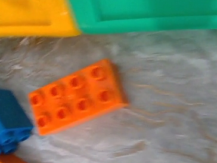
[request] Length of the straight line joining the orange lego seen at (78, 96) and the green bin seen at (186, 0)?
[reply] 8.6 cm
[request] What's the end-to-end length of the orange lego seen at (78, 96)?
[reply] 6.4 cm
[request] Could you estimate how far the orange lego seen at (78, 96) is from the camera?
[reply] 15.3 cm
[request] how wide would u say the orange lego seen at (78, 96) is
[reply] 3.2 cm
